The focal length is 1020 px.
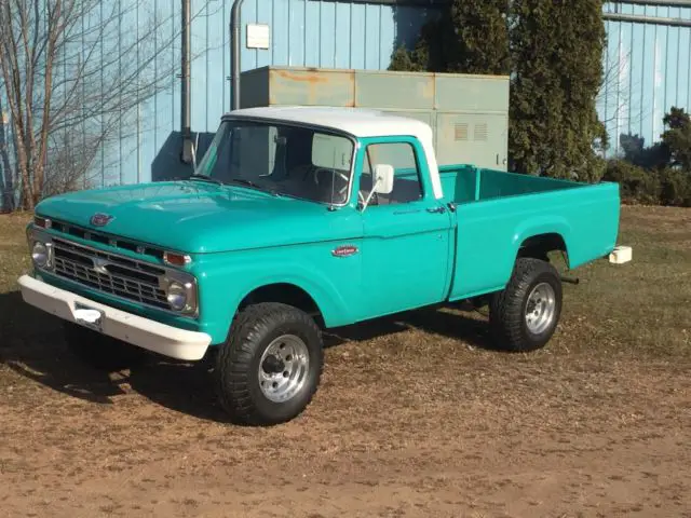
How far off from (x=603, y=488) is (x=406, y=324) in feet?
11.8

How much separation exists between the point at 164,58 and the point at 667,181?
8.51 metres

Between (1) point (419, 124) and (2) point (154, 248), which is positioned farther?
(1) point (419, 124)

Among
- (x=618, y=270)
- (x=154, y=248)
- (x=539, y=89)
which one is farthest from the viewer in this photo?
(x=539, y=89)

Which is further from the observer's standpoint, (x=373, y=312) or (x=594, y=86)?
(x=594, y=86)

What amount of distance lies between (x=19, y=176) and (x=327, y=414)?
28.6 ft

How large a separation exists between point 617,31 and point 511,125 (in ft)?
11.2

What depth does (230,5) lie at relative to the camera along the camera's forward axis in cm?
1406

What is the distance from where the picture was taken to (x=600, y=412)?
21.6 feet

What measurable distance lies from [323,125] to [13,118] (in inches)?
314

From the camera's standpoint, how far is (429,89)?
1307cm

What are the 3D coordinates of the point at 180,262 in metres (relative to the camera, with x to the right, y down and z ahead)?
(-0.90, 0.02, 5.54)

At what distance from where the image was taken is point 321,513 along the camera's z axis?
4.85 meters

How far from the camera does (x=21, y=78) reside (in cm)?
1353

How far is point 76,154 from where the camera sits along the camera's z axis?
13.9 metres

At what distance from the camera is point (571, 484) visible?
5344 millimetres

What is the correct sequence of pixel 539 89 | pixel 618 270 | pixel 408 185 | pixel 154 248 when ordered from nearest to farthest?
pixel 154 248, pixel 408 185, pixel 618 270, pixel 539 89

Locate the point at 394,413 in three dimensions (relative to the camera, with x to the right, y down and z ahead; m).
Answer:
(0.31, 0.97, 6.41)

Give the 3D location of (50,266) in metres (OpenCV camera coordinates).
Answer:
(-1.88, 0.04, 6.48)

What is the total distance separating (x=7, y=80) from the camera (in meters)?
13.2

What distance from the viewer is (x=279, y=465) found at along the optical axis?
545 centimetres

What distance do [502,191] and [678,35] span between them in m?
10.3
